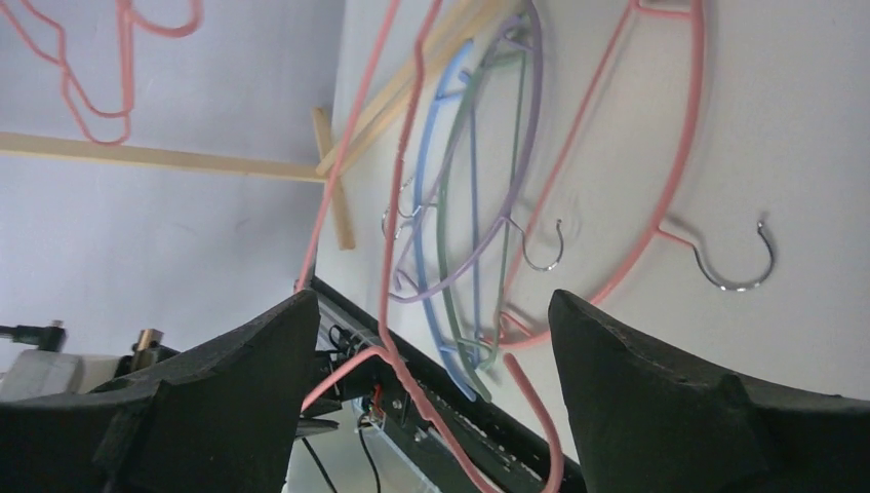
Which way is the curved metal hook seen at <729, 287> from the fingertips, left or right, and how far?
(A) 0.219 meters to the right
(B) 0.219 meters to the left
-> A
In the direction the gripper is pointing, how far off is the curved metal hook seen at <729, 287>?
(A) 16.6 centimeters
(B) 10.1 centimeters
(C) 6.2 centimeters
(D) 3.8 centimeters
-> B
